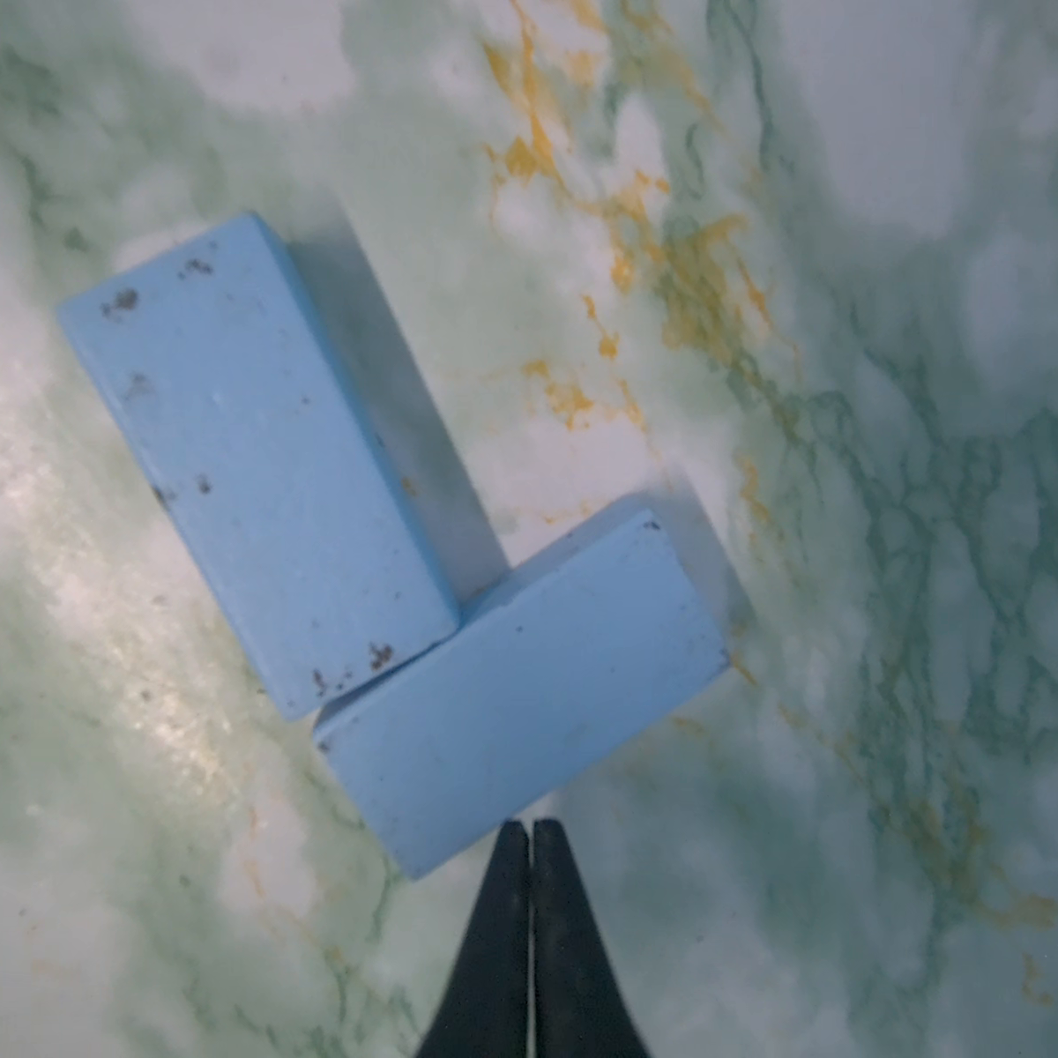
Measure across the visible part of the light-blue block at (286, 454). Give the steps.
True size ≈ 2.9 cm
Edges: (170, 516), (363, 415)
Size in the image = √((363 − 170)² + (516 − 415)²) = 218 px
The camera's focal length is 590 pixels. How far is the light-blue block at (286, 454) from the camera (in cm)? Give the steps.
Distance from the camera = focal length × true size ÷ size in the image = 590 × 2.9 ÷ 218 = 7.8 cm
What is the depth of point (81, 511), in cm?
9.4
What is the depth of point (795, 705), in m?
0.113
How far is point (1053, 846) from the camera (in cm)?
12.6
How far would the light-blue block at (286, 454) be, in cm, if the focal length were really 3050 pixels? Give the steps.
Distance from the camera = focal length × true size ÷ size in the image = 3050 × 2.9 ÷ 218 = 40.6 cm
